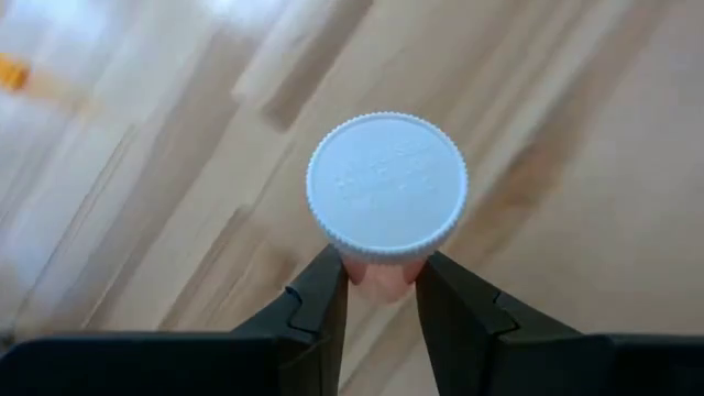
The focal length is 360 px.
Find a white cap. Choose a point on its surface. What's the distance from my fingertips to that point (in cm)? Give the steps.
Where the fingertips would meet: at (387, 263), depth ≈ 11.0 cm
White cap: at (387, 183), depth ≈ 6.1 cm
Forward = object depth − fingertip depth = 6.1 − 11.0 = -4.9 cm
Right of the fingertips ≈ -0.4 cm
Down from the fingertips ≈ -2.2 cm
Distance = √(forward² + right² + down²) = √((-4.9)² + (-0.4)² + (-2.2)²) = 5.4 cm
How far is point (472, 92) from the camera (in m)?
0.139
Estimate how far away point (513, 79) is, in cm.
13.3
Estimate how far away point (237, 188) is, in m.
0.175
